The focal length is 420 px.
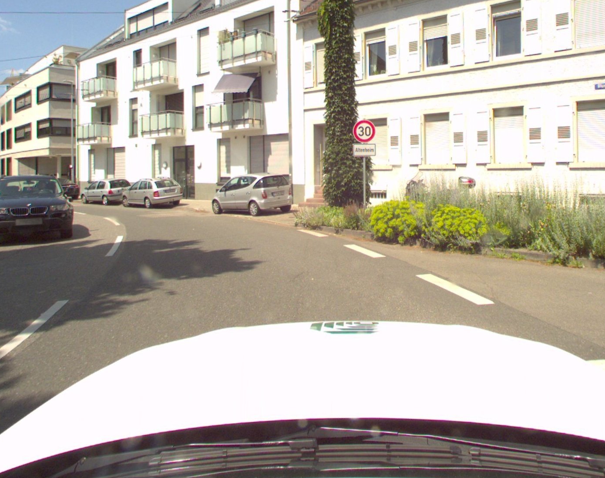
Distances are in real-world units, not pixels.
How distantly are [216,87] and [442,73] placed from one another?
12.7m

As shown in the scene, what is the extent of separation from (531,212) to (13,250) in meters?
10.6

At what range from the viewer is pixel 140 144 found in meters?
27.5

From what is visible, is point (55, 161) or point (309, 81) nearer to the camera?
point (309, 81)

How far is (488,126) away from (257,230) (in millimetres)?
8643

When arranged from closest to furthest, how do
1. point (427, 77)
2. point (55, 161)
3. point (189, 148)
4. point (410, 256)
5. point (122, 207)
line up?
point (410, 256), point (427, 77), point (122, 207), point (189, 148), point (55, 161)

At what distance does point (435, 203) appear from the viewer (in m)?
8.63

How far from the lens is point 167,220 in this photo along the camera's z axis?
1534 cm

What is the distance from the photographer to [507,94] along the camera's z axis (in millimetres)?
13167

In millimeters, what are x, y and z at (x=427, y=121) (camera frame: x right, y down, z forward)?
(4773, -4363, 15178)

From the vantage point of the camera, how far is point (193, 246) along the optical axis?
929 cm

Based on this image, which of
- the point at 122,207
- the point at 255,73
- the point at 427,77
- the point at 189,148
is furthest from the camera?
the point at 189,148

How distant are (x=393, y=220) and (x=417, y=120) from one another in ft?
26.0

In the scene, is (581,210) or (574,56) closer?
(581,210)

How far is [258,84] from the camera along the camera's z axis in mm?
21283

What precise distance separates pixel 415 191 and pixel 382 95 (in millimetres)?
7834

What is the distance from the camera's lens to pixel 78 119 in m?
32.6

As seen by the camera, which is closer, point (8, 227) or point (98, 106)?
point (8, 227)

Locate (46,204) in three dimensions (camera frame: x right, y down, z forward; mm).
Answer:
(-6029, -876, 10630)

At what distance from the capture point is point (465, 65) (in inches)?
544

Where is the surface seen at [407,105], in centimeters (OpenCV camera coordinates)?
(409, -509, 1550)

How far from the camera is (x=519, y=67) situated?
504 inches

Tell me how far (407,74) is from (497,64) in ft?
11.1
